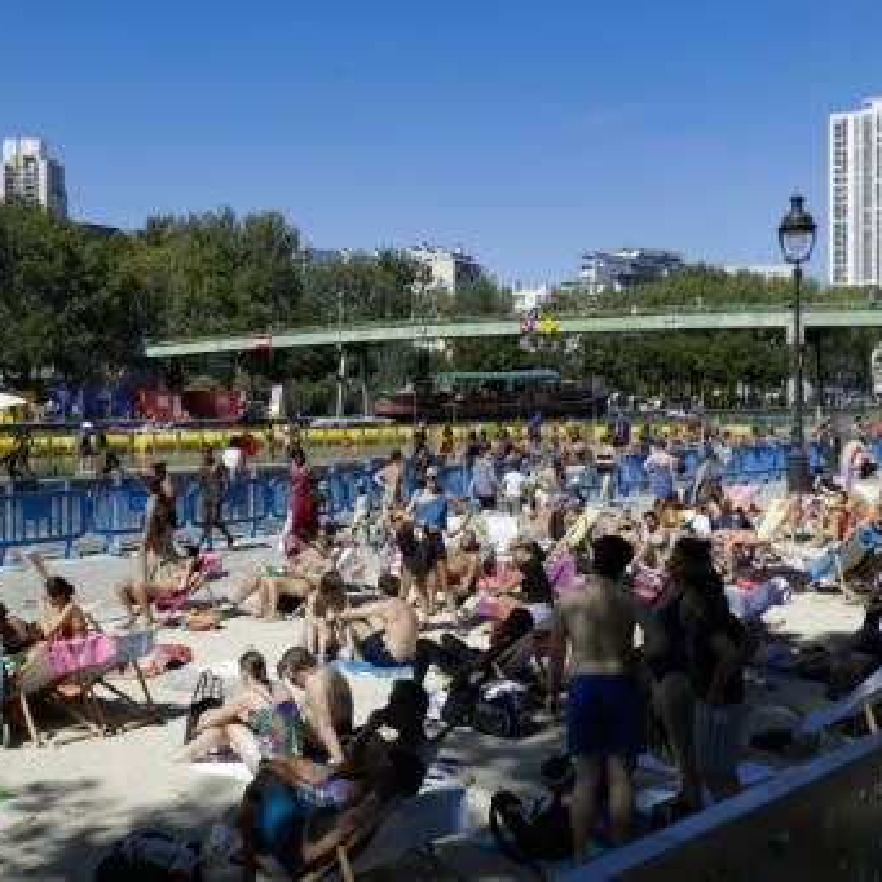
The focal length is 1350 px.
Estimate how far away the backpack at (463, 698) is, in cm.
898.4
